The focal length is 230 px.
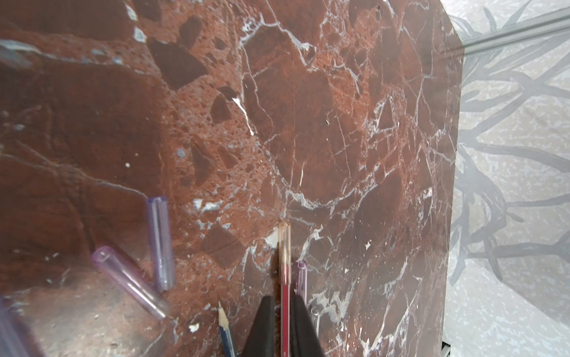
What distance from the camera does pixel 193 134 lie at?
139 mm

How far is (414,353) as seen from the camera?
440 mm

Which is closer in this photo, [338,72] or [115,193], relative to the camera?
[115,193]

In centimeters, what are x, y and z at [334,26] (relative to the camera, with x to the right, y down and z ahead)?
(4.7, -13.7, 22.4)

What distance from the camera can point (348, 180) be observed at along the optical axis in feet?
0.841

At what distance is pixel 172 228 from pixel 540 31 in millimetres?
801

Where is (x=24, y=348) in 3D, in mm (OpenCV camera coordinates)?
(-109, 66, 97)

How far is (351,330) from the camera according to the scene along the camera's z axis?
28.0 centimetres

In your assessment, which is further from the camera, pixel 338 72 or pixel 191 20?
pixel 338 72

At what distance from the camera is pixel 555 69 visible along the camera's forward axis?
511 mm

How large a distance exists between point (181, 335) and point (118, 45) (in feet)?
0.503

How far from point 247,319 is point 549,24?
2.594ft

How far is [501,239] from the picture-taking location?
56.2 centimetres

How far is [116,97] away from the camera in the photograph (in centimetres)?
11.3

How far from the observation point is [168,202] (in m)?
0.133

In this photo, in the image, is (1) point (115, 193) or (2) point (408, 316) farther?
(2) point (408, 316)

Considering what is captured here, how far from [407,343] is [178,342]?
424mm

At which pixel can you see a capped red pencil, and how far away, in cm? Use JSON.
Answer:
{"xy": [284, 285], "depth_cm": 19.3}
